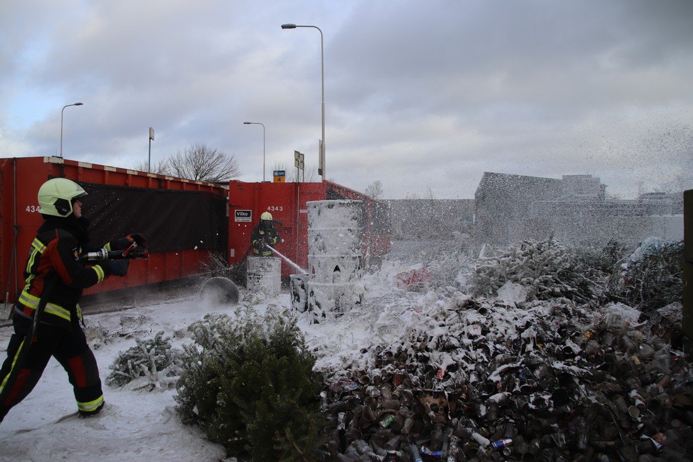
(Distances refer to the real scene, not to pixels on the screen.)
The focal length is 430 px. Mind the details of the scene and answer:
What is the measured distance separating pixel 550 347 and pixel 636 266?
2393 millimetres

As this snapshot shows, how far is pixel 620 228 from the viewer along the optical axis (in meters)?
8.38

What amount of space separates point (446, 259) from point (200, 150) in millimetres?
35195

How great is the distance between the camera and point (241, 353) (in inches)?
133

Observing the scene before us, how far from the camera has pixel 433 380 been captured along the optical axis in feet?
10.7

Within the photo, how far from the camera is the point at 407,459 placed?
2805 mm

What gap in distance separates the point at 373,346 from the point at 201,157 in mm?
37549

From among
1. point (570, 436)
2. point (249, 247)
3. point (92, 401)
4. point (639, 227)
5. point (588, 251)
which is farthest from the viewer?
point (249, 247)

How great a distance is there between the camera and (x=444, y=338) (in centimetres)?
365

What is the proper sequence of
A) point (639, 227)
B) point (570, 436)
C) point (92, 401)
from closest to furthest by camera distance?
1. point (570, 436)
2. point (92, 401)
3. point (639, 227)

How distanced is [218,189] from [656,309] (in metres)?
11.4

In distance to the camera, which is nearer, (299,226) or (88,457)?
(88,457)

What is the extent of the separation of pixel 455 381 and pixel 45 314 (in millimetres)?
3040

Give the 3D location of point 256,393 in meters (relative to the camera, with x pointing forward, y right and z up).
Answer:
(2.88, -0.60, -1.09)

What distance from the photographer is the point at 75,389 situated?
11.1 feet

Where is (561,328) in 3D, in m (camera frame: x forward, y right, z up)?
(3.60, 1.79, -0.81)

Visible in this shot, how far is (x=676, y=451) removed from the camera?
8.50 feet

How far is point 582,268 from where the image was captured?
496 cm

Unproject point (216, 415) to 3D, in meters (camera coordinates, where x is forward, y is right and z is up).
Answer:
(3.14, -0.95, -1.34)

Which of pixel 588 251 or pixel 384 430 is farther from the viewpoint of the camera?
pixel 588 251

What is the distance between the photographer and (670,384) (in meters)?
2.95

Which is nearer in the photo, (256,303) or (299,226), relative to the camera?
(256,303)

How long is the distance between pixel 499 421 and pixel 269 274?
6.64 meters
